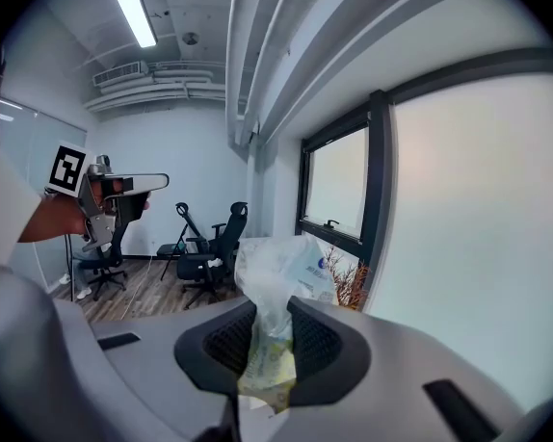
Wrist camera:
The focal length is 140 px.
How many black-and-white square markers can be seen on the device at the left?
Just one.
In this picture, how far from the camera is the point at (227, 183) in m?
2.324
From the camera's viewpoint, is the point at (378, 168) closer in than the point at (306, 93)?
Yes
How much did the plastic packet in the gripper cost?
I can't tell its price from the photo.
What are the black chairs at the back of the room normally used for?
They're for people to sit on, typically while working at a desk.
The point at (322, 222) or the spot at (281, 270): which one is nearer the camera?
spot at (281, 270)
